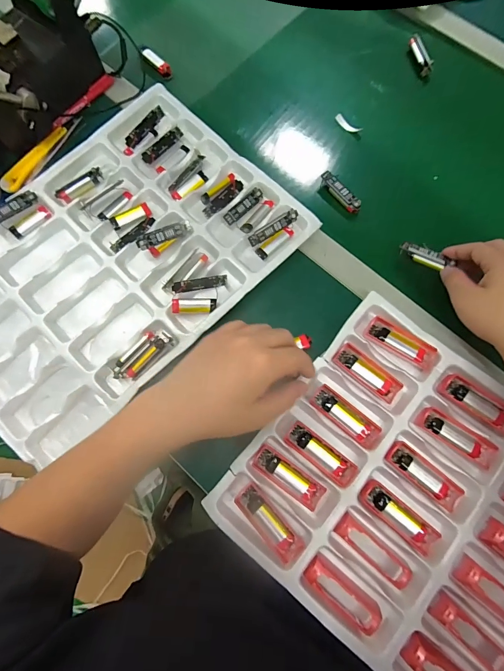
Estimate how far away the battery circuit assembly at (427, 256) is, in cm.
41.8
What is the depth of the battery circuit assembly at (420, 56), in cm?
51.9
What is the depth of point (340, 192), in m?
0.449
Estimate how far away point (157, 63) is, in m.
0.515
